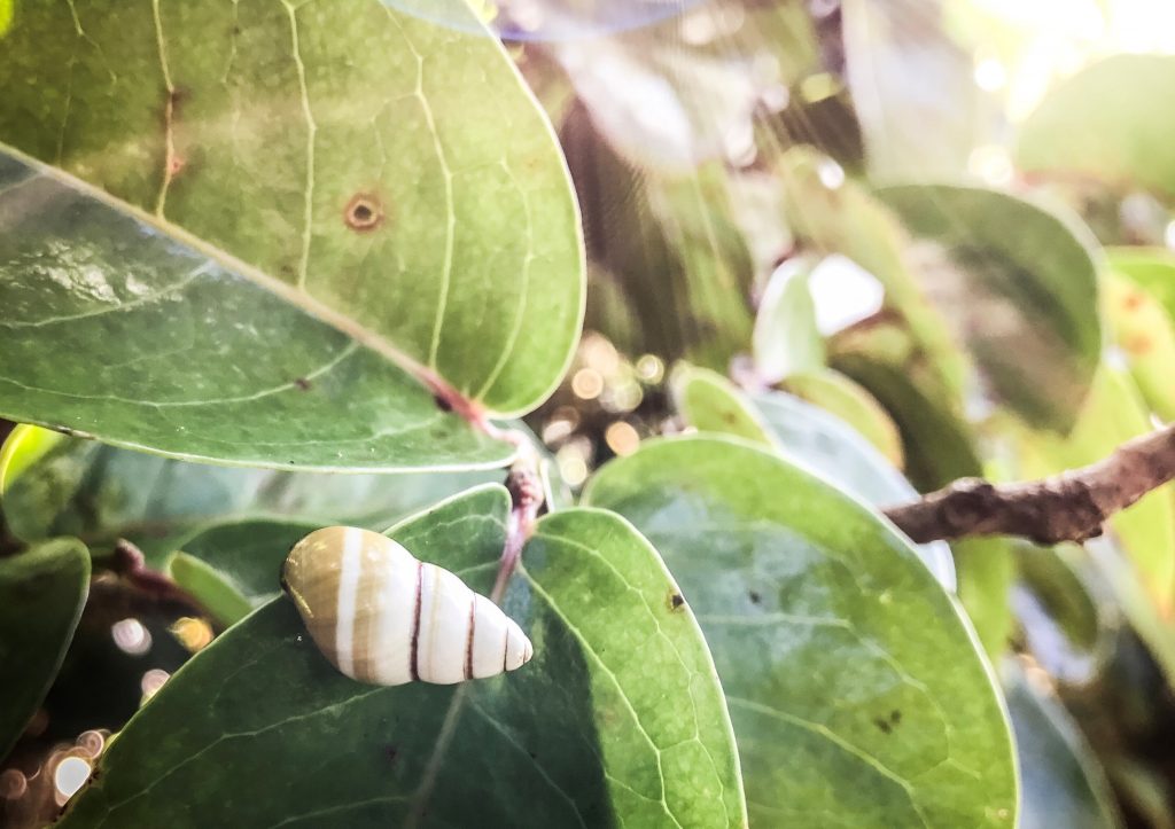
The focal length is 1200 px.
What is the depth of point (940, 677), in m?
0.094
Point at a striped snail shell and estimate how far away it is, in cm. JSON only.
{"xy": [395, 612], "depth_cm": 8.3}
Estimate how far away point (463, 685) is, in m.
0.088
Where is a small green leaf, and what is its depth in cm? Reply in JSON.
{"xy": [451, 740], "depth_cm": 8.6}
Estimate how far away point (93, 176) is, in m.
0.083
